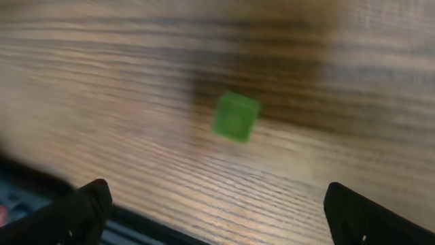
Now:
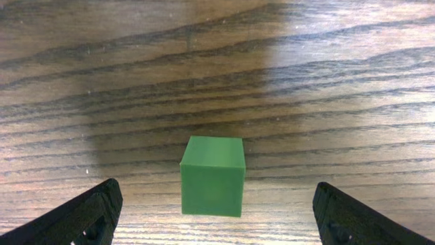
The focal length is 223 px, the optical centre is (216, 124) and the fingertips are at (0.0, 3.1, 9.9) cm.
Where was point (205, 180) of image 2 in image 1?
[230, 111]
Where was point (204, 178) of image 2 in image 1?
[230, 110]
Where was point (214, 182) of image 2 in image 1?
[235, 113]
